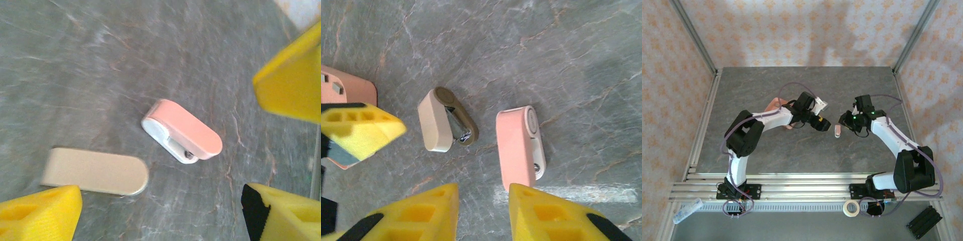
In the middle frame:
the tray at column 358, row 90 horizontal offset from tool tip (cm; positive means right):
-15.8
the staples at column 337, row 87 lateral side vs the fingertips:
left
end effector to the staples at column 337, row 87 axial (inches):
9.3
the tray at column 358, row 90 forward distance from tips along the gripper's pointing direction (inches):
6.6
